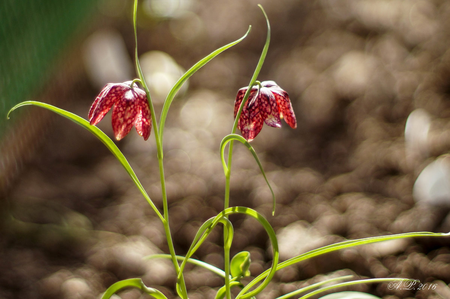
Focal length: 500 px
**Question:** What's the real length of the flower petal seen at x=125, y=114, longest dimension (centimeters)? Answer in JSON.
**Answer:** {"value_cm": 3.4}

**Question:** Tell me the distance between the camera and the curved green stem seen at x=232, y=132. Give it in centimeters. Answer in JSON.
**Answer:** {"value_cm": 32.9}

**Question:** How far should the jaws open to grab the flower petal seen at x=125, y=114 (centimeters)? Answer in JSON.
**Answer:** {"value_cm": 1.7}

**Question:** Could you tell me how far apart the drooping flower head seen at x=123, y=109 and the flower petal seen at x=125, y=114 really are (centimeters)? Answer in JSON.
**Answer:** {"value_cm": 0.4}

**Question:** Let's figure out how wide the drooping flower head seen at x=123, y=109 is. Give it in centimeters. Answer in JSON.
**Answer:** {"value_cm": 3.9}

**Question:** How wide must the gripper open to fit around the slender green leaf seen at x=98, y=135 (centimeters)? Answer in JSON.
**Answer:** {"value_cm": 0.4}

